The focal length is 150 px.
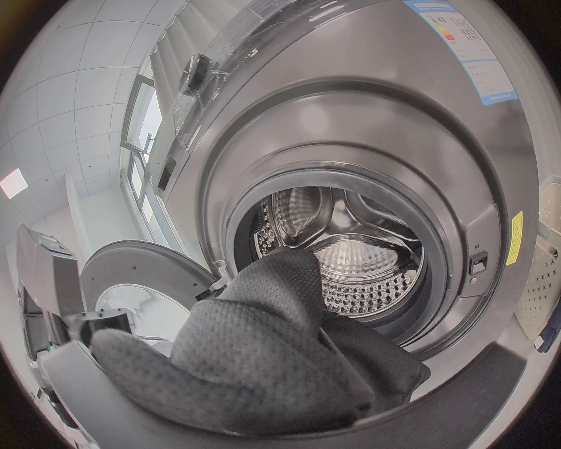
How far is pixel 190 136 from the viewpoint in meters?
0.18

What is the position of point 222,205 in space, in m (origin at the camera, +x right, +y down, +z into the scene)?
(-0.089, -0.028, 0.222)

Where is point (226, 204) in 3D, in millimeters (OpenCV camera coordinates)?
(-80, -29, 215)

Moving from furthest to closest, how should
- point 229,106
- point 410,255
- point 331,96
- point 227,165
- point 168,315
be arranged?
point 410,255, point 168,315, point 227,165, point 229,106, point 331,96

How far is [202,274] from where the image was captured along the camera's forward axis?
28.0cm

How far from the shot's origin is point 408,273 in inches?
13.58

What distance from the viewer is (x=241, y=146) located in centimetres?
16.3

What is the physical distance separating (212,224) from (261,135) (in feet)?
0.57

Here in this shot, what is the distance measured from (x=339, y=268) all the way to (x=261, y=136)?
48.1 cm

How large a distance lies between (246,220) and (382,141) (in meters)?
0.19

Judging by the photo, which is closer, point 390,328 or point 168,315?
point 390,328

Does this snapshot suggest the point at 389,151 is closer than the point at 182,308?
Yes

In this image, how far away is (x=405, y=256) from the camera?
368 millimetres

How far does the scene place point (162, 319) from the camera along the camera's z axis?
223 mm

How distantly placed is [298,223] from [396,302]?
0.38 metres

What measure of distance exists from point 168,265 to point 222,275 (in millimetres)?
114

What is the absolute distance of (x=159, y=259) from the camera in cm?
24.2

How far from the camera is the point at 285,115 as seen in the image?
0.12m

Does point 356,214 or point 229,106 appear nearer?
point 229,106

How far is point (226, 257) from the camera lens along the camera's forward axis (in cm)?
26.3

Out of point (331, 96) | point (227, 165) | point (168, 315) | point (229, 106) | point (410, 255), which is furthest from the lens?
point (410, 255)

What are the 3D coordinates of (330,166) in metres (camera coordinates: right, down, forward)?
(0.043, -0.050, 0.123)

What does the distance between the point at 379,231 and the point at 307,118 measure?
38.8cm
